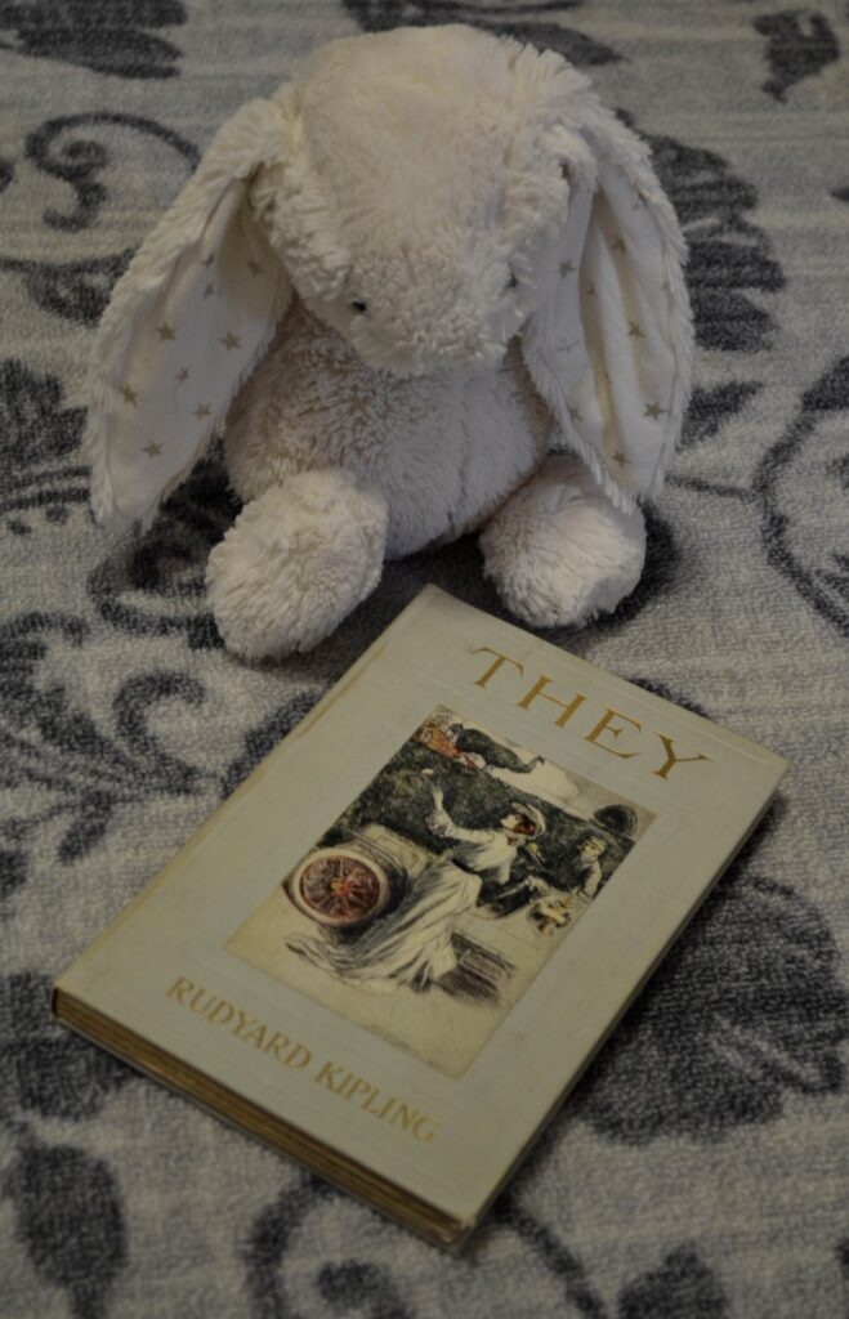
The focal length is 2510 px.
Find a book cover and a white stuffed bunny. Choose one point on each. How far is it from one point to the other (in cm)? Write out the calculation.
Book cover: at (423, 910), depth ≈ 78.7 cm
White stuffed bunny: at (405, 336), depth ≈ 79.1 cm
Offset in the image plane ≈ 18.0 cm
Depth offset = 79.1 − 78.7 = 0.4 cm
Distance = √(offset in the image plane² + depth offset²) = √(18.0² + 0.4²) = 18.0 cm
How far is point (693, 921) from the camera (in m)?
0.806
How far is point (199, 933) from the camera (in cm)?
77.4
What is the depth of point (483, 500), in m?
0.880
